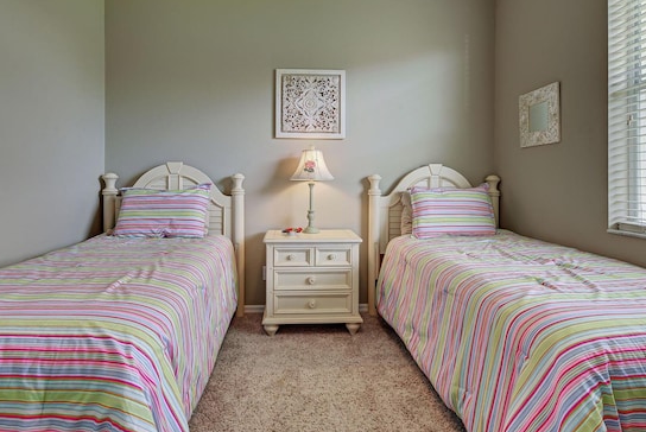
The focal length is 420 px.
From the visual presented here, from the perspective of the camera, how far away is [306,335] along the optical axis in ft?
8.69

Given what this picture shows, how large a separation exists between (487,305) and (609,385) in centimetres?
49

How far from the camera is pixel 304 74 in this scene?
3.06 metres

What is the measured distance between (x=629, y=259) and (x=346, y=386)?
146cm

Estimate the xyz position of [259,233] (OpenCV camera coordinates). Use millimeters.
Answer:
(-472, 129, 3086)

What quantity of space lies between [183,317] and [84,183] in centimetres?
185

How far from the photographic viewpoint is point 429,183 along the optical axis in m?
3.14

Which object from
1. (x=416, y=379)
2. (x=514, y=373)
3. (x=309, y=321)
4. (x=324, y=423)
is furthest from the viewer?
(x=309, y=321)

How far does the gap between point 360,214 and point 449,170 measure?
28.7 inches

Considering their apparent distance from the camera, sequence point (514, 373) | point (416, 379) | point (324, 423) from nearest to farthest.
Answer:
point (514, 373) → point (324, 423) → point (416, 379)

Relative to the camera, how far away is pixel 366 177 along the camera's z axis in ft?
10.3

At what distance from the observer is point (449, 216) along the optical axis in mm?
2822

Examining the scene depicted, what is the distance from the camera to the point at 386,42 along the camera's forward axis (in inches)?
124

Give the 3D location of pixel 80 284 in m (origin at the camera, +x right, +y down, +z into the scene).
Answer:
(-0.85, 0.24, 1.43)

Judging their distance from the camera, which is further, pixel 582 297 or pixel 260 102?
pixel 260 102

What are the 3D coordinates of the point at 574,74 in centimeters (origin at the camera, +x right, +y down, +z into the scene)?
(138, -78, 241)

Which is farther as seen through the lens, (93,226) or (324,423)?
(93,226)

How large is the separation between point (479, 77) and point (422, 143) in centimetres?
65

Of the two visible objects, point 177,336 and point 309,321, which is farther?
point 309,321

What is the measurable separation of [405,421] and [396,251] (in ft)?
3.99

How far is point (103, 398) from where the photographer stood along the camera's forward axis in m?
0.94

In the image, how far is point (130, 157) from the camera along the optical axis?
119 inches

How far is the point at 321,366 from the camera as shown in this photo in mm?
2187
